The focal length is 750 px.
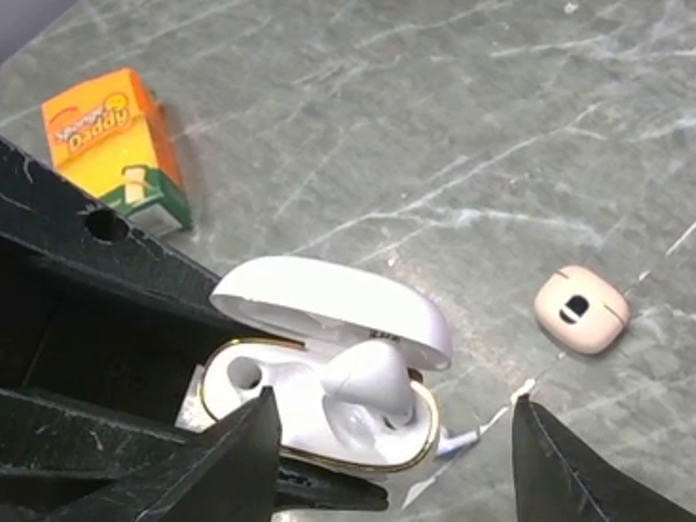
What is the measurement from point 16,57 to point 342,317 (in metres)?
0.617

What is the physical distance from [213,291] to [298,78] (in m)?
0.434

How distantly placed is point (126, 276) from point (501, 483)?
317 mm

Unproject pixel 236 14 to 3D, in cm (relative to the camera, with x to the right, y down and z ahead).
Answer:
(-8.8, -19.7, 62.8)

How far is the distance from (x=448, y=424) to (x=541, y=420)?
336 mm

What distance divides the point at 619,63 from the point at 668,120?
0.057 metres

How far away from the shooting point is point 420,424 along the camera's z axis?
0.512ft

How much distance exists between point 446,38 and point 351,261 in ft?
0.616

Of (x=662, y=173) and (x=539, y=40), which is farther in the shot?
(x=539, y=40)

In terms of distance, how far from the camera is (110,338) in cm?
20.3

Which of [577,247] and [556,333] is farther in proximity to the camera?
[577,247]

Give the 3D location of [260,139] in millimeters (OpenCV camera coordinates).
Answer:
(-64, -89, 572)

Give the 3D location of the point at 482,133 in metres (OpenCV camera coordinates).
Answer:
(0.095, -0.089, 0.526)

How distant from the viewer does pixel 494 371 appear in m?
0.457

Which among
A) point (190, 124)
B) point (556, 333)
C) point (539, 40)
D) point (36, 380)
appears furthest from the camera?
point (190, 124)

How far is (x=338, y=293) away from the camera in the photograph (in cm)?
15.1

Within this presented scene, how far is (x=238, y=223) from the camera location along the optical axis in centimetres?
54.8

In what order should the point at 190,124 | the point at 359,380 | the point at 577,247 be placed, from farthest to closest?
1. the point at 190,124
2. the point at 577,247
3. the point at 359,380

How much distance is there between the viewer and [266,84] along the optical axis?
0.591m

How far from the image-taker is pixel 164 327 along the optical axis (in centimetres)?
19.4

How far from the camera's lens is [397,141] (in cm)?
54.1

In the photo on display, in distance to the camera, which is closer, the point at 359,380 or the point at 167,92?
the point at 359,380

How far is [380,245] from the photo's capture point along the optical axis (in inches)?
20.13
